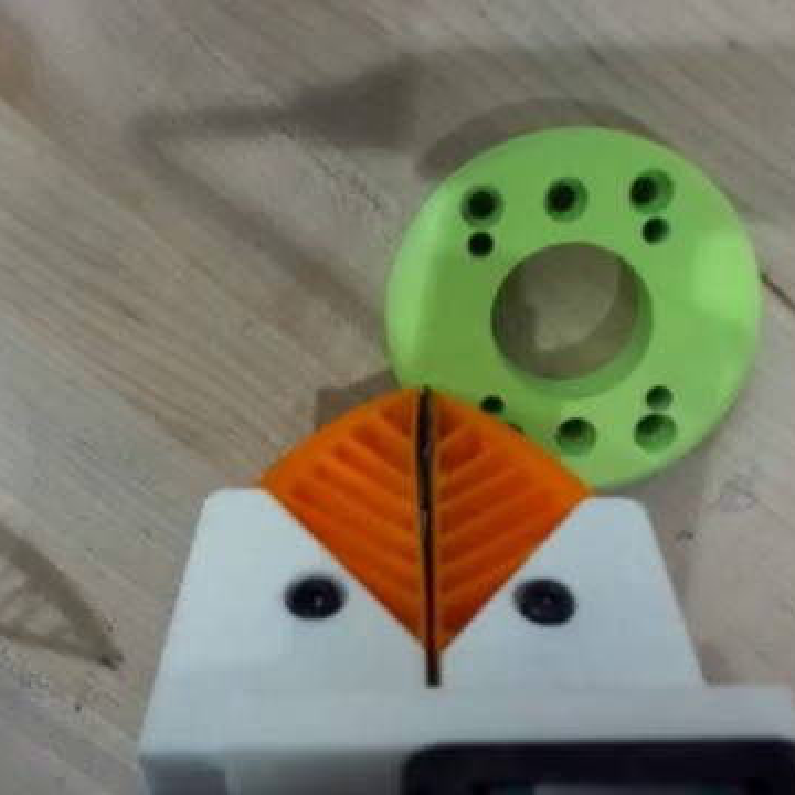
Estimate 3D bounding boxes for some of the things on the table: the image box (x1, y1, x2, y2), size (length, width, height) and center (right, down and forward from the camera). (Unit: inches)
1. green ring: [386, 128, 762, 488], [3.4, 2.9, 0.8], [1.8, -1.0, 7.8] in

